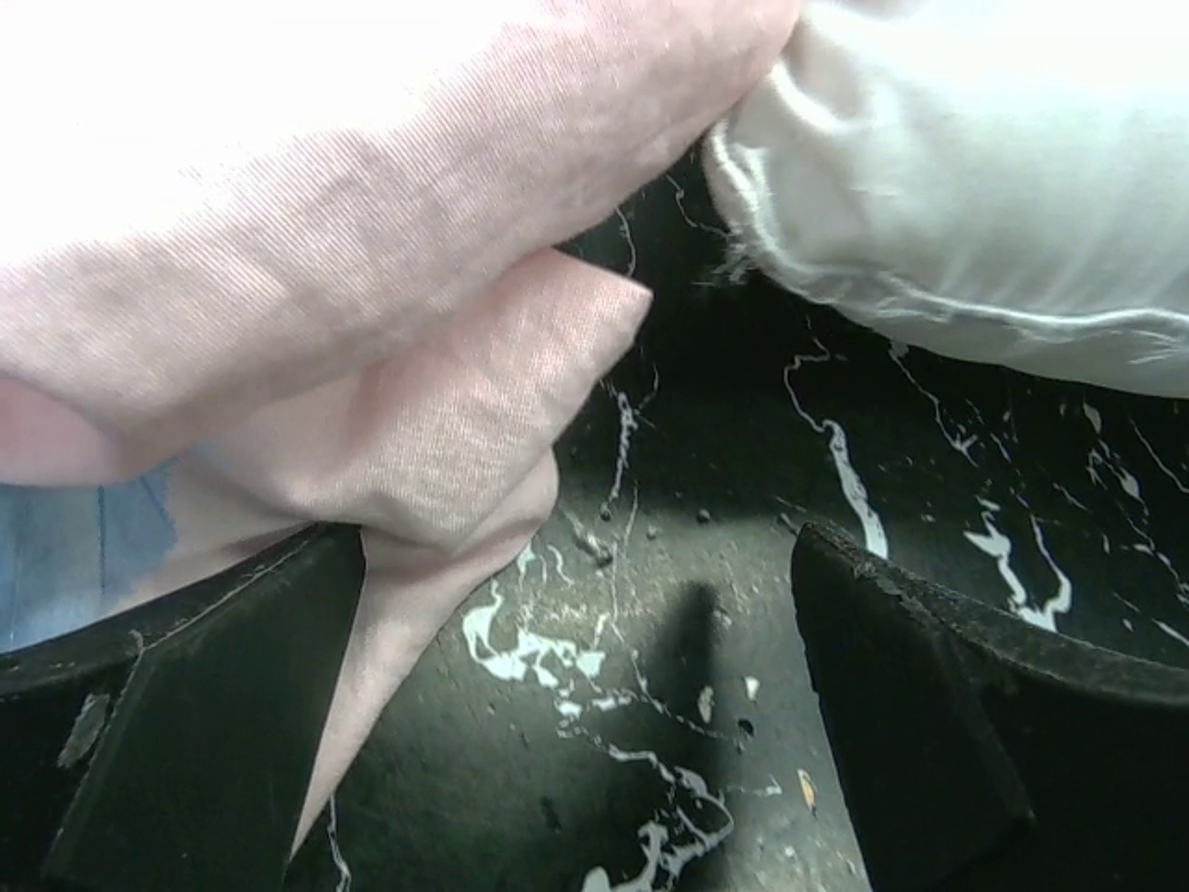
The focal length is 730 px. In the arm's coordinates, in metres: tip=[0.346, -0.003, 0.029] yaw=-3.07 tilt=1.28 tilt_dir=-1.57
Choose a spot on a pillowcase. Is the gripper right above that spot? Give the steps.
Pillowcase: at (430, 428)
Going straight down, the gripper lands at: (557, 559)
Gap right in the image ≈ -0.032 m
Gap up in the image ≈ 0.007 m
Image right, in the arm's axes = (cos(yaw), sin(yaw)) = (cos(-3.07), sin(-3.07)) = (-0.997, -0.072)
Image up, in the arm's axes = (-sin(yaw), cos(yaw)) = (0.072, -0.997)
Move = gap right * image right + gap up * image up = -0.032 * (-0.997, -0.072) + 0.007 * (0.072, -0.997) = (0.032, -0.005) m
New position = tip + move = (0.346, -0.003) + (0.032, -0.005) = (0.378, -0.008) m
Distance to move = sqrt(0.032^2 + (-0.005)^2) = 0.032 m
Lined up (within 0.02 m)? 0.032 >= 0.02, so no
